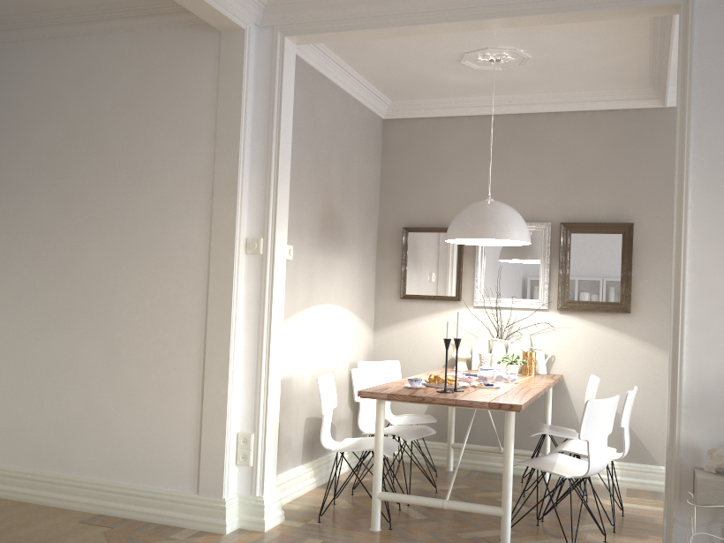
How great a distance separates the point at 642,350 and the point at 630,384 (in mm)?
249

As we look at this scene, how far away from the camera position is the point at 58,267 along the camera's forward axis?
4.46m

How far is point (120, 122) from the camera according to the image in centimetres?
436

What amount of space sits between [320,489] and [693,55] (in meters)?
3.29

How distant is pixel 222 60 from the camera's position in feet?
13.6

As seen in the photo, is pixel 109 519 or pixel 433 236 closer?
pixel 109 519

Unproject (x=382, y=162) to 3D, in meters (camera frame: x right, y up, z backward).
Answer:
(0.16, 0.87, -6.22)

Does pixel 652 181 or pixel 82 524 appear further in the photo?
pixel 652 181

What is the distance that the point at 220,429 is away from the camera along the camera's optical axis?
4.04 meters

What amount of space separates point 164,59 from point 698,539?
11.6 ft

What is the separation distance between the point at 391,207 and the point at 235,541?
3082 mm

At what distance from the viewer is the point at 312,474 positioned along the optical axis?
16.4 feet

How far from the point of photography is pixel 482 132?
5960 millimetres

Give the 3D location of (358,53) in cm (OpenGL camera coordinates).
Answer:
(-3, 138, -498)

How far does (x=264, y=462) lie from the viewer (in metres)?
4.11

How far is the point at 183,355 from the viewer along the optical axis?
415 centimetres

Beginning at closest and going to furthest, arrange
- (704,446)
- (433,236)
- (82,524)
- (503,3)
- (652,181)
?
(704,446), (503,3), (82,524), (652,181), (433,236)

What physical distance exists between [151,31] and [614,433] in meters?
4.03

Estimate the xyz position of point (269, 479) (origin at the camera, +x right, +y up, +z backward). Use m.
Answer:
(-0.49, -1.11, -4.16)

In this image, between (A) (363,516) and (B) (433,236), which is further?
(B) (433,236)

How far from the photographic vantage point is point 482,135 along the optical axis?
19.6 feet

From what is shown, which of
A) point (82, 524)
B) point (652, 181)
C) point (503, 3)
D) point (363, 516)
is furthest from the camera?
point (652, 181)

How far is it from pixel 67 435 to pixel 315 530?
4.93ft
